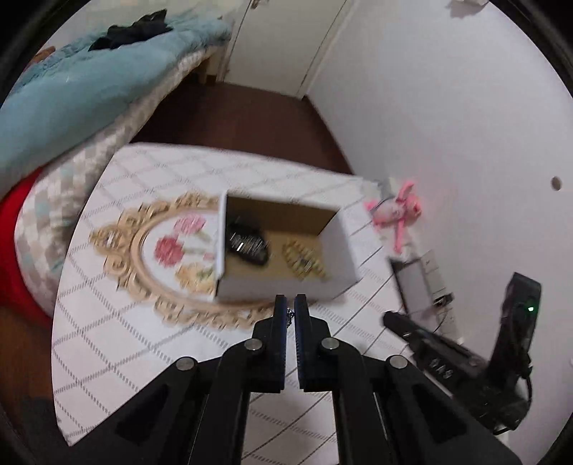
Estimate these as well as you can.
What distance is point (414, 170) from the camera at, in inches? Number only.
33.6
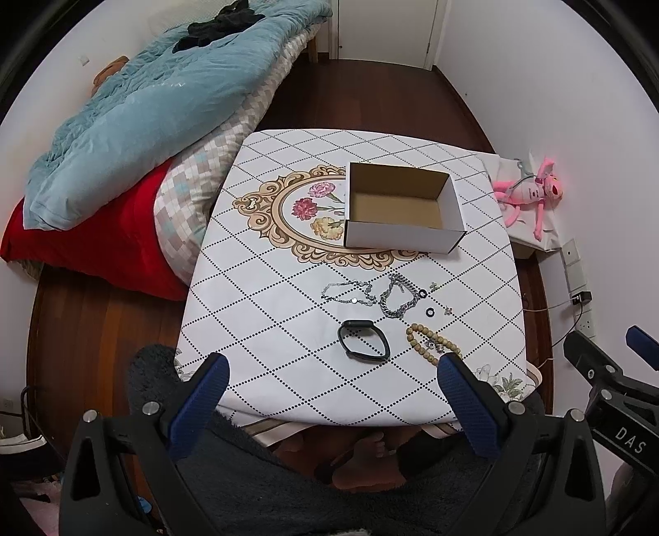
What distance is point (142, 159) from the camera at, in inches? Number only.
13.6
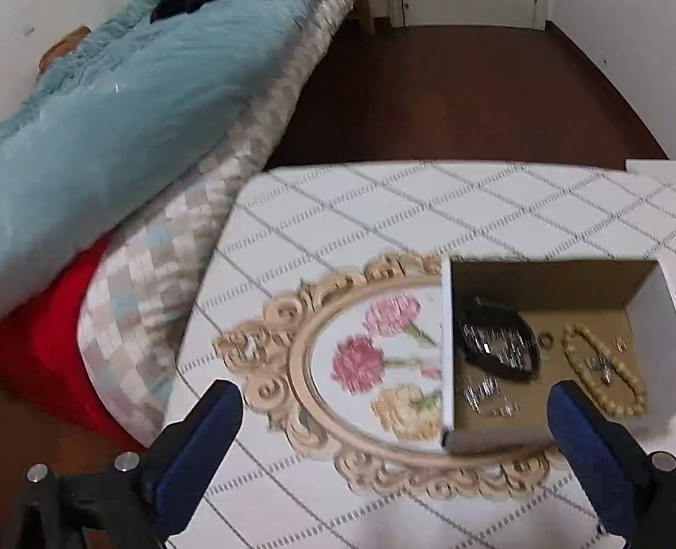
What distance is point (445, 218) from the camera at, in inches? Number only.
14.2
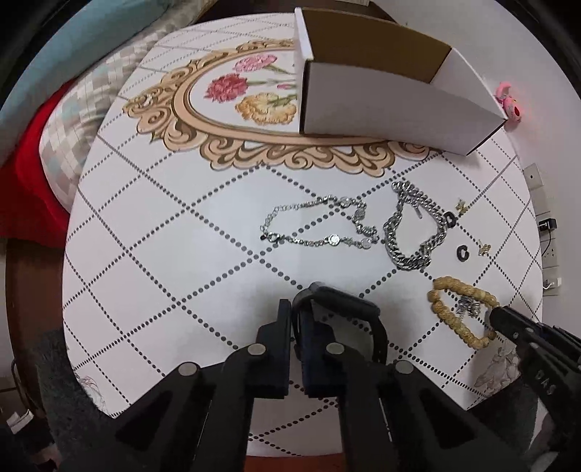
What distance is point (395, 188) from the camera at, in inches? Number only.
6.1
